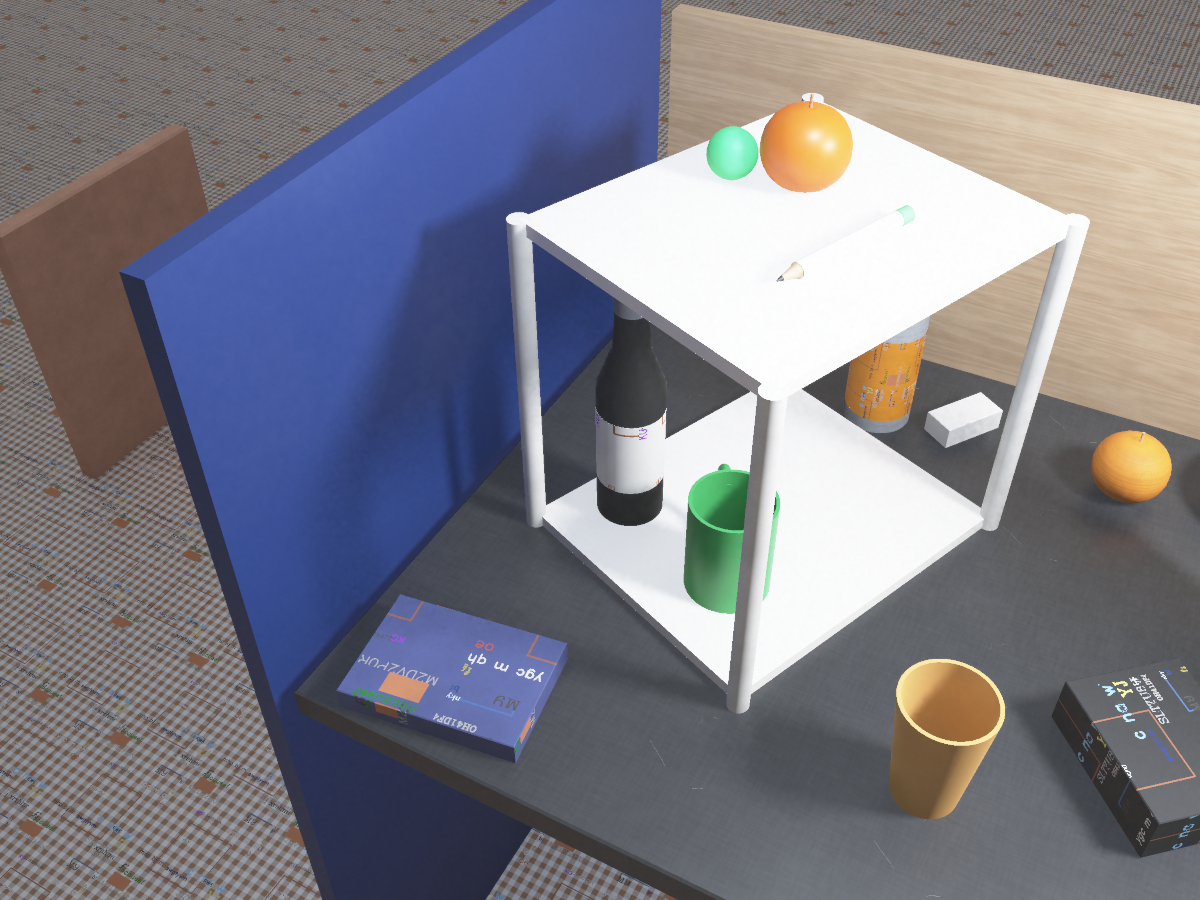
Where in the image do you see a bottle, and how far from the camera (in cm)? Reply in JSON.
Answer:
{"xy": [630, 424], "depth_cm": 99.2}

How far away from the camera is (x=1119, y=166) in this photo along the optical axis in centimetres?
108.0

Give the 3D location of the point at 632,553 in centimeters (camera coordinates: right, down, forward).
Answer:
(2.8, 9.0, 104.6)

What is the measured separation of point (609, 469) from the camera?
1.034 meters

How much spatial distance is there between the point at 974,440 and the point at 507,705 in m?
0.546

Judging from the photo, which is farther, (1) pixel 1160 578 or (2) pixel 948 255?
(1) pixel 1160 578

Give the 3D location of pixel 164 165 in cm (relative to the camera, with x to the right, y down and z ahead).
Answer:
(-75.2, -49.2, 207.2)

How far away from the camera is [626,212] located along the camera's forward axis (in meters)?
0.891

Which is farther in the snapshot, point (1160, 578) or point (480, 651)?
point (1160, 578)

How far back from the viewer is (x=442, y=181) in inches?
36.88

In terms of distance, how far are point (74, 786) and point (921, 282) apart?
56.10 inches

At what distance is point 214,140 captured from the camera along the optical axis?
314.2cm

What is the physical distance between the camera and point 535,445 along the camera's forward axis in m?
1.022

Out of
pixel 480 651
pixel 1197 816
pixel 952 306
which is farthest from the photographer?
pixel 952 306

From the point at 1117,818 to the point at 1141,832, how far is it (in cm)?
2.8

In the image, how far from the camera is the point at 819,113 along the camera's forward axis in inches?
34.31

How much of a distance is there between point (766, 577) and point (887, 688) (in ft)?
0.423

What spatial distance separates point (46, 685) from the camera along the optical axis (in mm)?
1823
